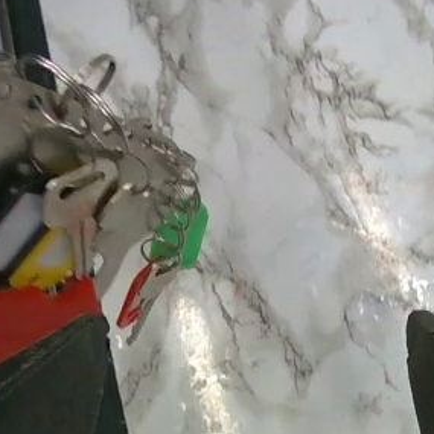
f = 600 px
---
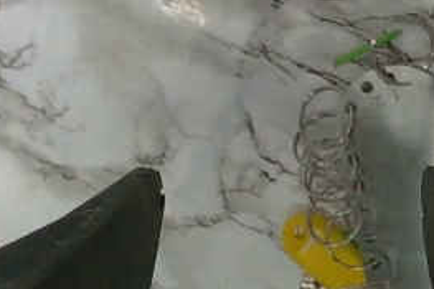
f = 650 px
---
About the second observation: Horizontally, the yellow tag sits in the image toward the right.
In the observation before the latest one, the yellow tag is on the left.
